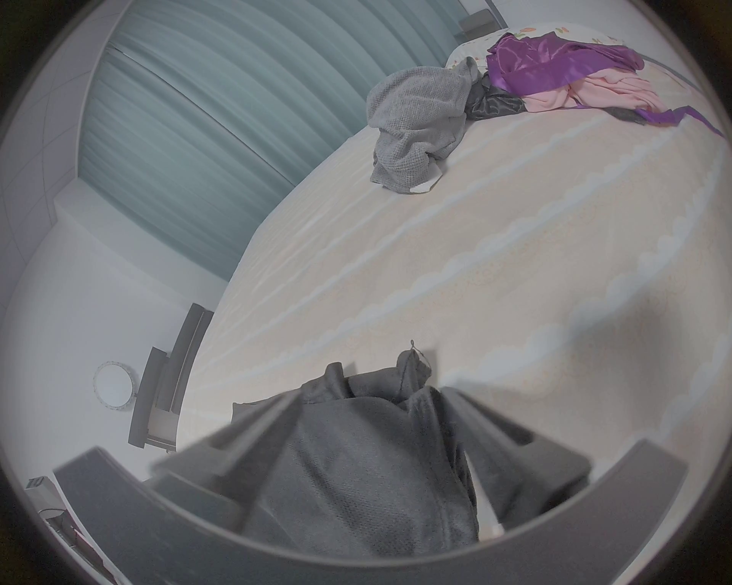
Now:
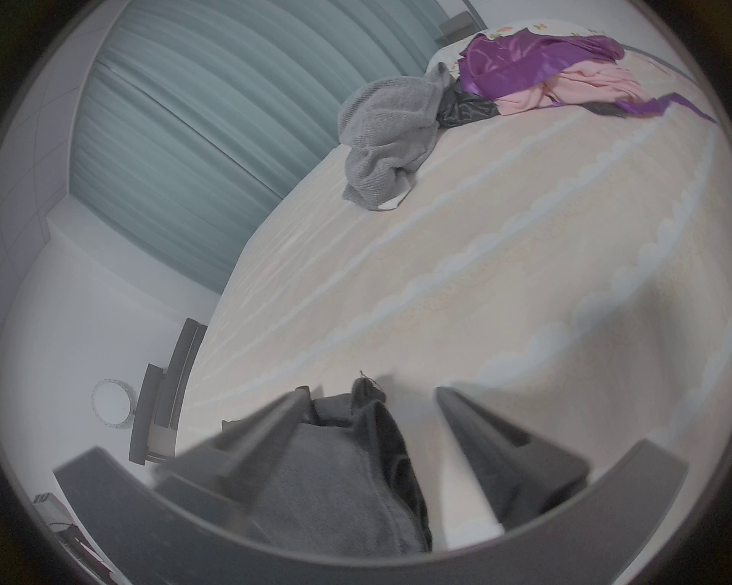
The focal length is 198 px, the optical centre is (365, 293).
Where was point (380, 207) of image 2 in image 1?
[412, 190]
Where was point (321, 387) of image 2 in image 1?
[353, 365]
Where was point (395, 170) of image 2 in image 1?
[427, 155]
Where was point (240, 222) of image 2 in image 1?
[251, 209]
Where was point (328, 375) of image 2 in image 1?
[361, 352]
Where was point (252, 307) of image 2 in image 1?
[268, 289]
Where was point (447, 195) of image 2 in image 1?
[481, 181]
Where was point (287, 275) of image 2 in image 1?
[308, 257]
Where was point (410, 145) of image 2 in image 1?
[440, 133]
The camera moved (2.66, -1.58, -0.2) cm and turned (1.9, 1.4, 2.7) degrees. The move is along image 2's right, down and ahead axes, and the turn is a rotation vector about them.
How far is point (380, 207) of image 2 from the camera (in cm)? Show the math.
Match in image 1: (412, 190)
Lens distortion: too large to triangulate
Depth ~ 22.2 cm
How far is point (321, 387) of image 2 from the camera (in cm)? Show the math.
Match in image 1: (353, 365)
Lens distortion: too large to triangulate
Depth ~ 15.7 cm
